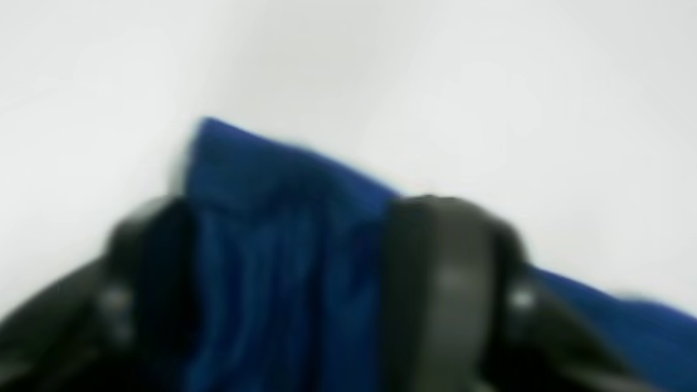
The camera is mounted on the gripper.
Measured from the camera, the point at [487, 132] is 13.1 cm away.
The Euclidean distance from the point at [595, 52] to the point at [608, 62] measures 0.3 cm.
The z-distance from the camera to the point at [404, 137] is 12.6 cm.
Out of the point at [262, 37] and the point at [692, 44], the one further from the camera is the point at [692, 44].
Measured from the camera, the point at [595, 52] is 14.1 cm away.
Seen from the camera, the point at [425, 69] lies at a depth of 13.1 cm.
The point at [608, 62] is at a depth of 14.1 cm.
